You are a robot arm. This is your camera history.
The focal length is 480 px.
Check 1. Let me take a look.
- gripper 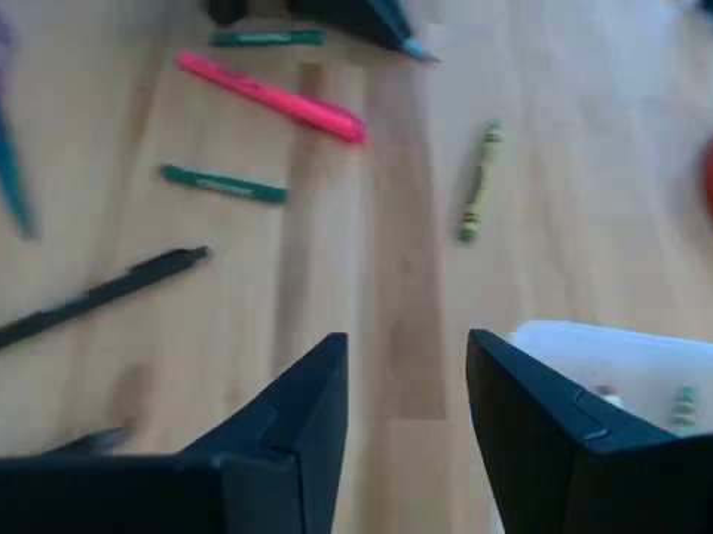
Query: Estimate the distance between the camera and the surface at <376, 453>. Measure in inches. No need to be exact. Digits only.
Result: 9
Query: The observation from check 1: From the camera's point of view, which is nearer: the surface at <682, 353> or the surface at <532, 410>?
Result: surface at <532, 410>
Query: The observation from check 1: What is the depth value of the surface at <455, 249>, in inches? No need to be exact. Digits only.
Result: 11
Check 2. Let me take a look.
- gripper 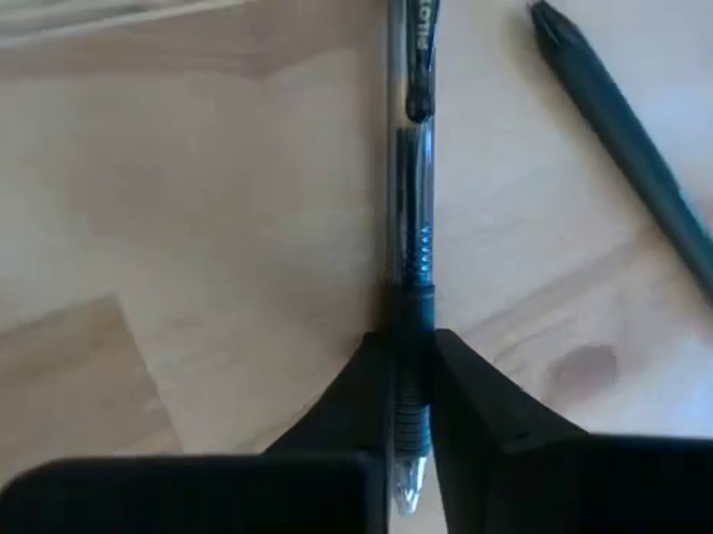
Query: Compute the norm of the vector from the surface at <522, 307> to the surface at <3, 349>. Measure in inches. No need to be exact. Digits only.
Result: 4
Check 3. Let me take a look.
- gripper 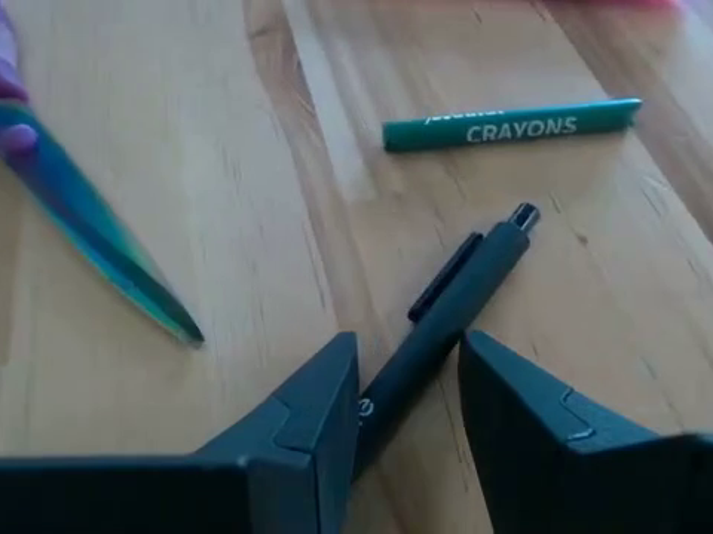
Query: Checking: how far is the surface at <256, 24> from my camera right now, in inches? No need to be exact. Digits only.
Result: 7
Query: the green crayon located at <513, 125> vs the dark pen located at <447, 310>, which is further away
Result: green crayon
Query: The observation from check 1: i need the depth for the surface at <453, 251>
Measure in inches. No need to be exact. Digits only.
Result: 11
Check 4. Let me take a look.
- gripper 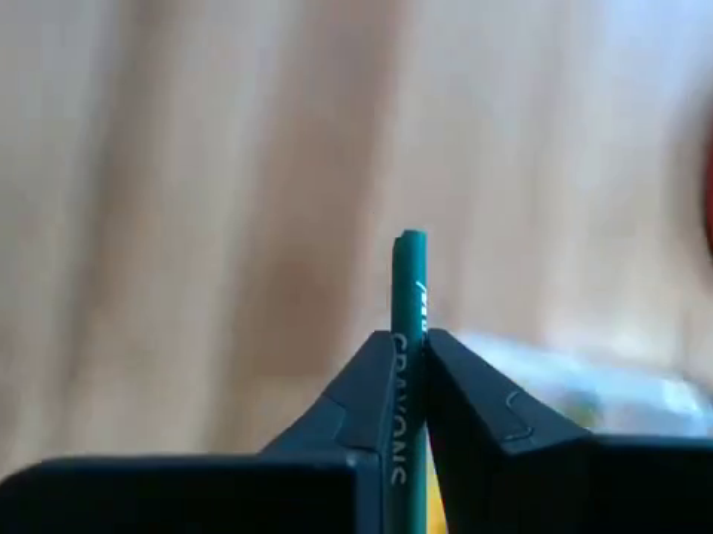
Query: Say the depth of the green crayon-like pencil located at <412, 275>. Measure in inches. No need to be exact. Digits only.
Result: 4
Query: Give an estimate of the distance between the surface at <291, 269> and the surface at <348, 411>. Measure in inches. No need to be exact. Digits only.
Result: 4
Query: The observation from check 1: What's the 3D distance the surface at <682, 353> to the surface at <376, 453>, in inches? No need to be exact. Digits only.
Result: 6
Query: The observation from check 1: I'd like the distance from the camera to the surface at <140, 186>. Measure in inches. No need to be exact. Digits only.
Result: 11
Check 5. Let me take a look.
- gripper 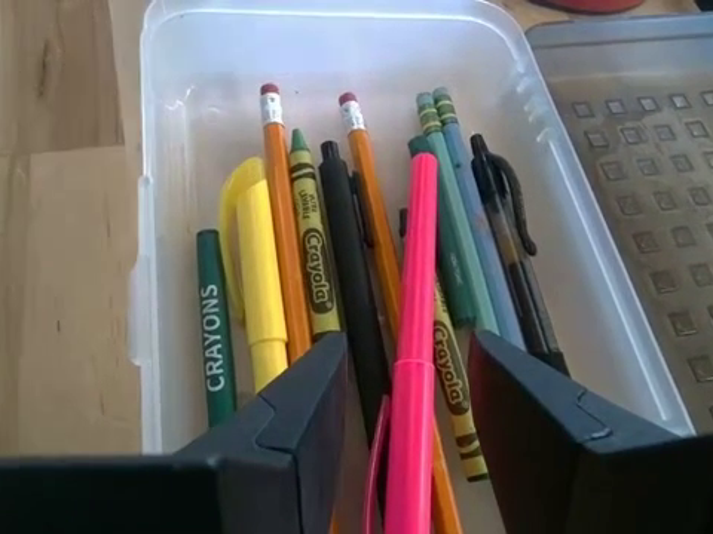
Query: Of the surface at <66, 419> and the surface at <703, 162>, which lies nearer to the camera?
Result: surface at <66, 419>
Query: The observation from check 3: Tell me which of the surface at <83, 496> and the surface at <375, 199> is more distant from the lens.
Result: surface at <375, 199>
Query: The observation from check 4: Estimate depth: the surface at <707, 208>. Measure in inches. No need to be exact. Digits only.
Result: 9
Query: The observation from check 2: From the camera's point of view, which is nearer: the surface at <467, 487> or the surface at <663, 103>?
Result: surface at <467, 487>
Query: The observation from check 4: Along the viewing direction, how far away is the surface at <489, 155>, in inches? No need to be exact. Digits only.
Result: 7
